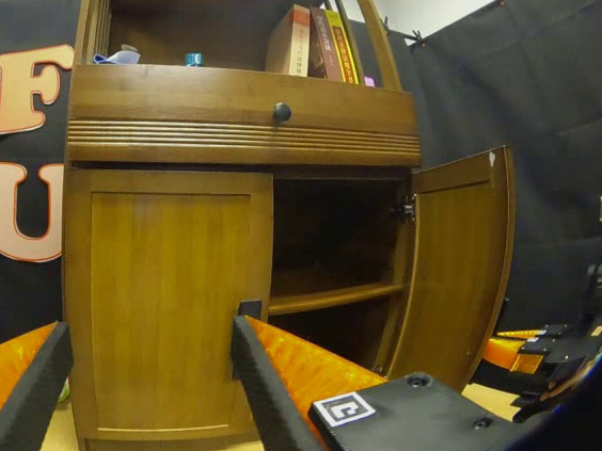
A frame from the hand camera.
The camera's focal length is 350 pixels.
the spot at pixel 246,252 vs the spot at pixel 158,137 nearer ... The spot at pixel 158,137.
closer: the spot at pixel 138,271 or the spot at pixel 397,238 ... The spot at pixel 138,271.
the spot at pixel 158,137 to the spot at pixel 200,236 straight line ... 6.2 inches.
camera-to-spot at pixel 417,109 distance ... 53.0 inches.
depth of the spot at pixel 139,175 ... 15.1 inches.
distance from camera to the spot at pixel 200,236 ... 17.1 inches.
